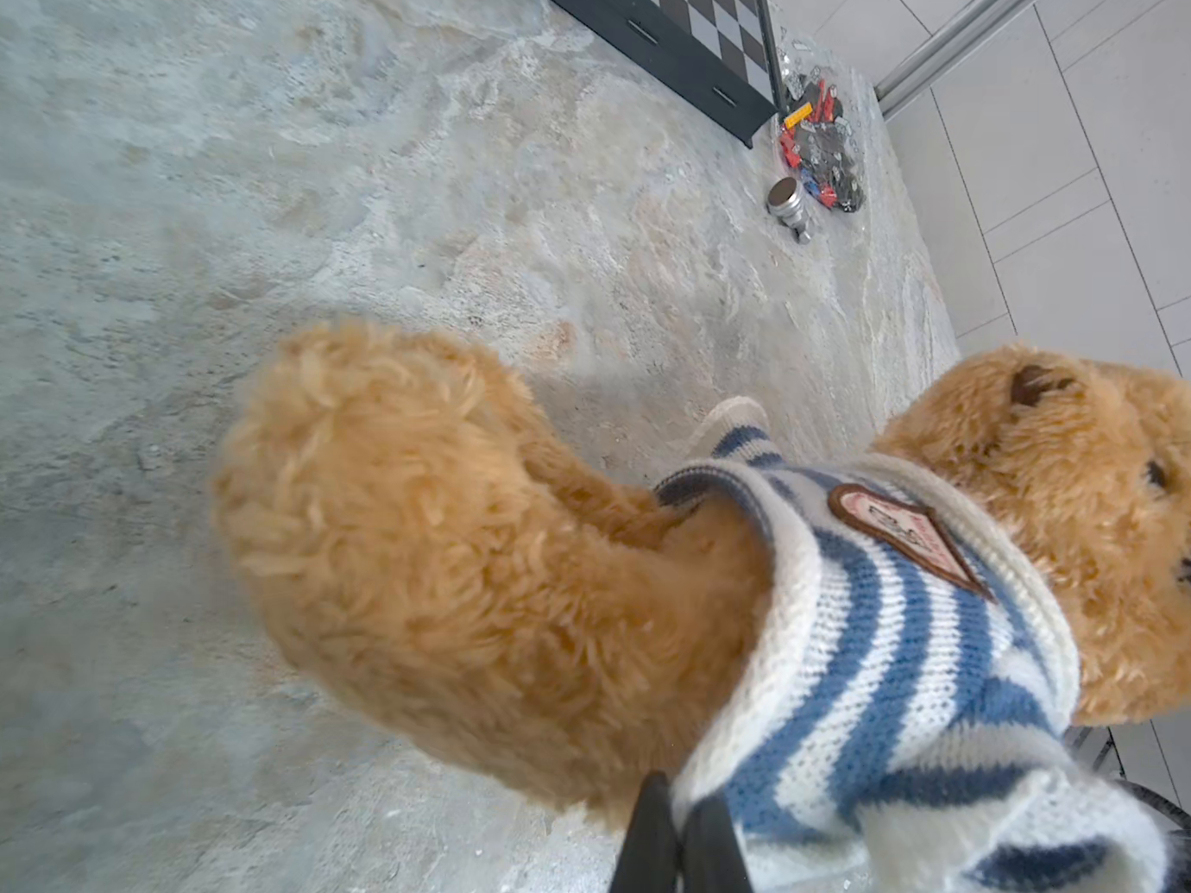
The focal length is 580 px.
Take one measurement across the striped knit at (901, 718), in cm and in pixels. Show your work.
Actual span ≈ 7.6 cm
Endpoints: (865, 861), (960, 493)
Span in the image = √((960 - 865)² + (861 - 493)²) = 380 px
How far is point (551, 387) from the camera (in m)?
0.27
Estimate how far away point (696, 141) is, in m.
0.41
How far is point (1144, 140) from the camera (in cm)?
59.4
